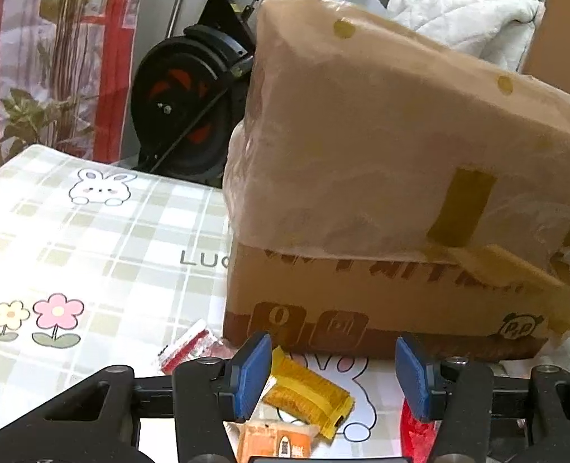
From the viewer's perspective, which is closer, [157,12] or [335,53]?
[335,53]

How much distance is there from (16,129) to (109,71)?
289 mm

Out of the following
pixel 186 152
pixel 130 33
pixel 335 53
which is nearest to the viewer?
pixel 335 53

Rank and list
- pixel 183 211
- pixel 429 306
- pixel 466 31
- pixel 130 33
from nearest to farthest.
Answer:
pixel 429 306
pixel 183 211
pixel 466 31
pixel 130 33

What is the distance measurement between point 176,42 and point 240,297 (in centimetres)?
115.2

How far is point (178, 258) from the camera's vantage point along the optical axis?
37.3 centimetres

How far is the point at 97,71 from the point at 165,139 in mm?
439

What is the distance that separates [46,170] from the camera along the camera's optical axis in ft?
1.460

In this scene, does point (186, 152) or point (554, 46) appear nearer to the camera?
point (554, 46)

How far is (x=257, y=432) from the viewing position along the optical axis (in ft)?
0.710

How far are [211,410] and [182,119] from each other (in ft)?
4.212

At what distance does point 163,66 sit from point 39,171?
0.922m

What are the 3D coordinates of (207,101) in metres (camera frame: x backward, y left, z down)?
(-1.195, 0.239, -0.389)

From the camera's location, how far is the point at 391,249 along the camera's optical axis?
0.250 m

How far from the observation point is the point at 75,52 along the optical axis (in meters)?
0.814

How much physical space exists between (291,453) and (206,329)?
115 mm

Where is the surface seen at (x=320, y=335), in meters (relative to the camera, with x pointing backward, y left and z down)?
(-0.295, -0.025, 0.076)

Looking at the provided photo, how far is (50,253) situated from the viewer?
0.335 meters

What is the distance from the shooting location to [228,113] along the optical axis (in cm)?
120.7

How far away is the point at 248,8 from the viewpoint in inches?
42.46

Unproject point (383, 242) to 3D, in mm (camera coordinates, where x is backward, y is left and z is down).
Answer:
(-246, -59, 6)

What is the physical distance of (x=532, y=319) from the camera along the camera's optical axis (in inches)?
11.97
